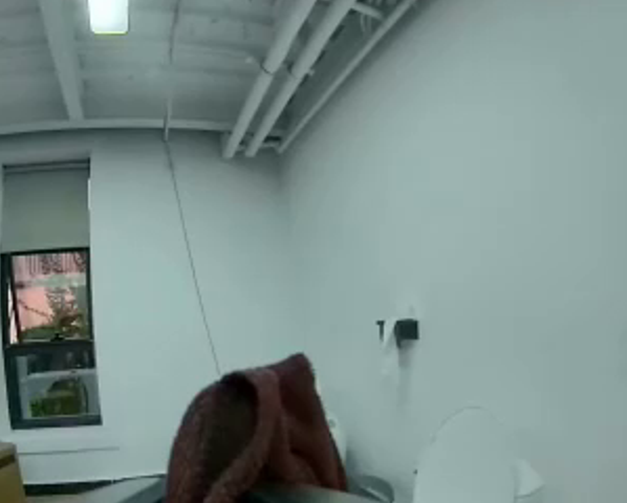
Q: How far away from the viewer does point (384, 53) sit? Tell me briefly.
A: The depth is 5.6 ft.
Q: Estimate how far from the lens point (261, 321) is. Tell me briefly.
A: Looks like 7.8 ft.
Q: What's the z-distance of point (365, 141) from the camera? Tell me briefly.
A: I'd say 6.2 ft.
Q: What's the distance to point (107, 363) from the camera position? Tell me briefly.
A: That's 5.7 ft.
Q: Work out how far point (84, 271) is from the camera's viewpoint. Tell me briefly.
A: About 6.6 ft from the camera.
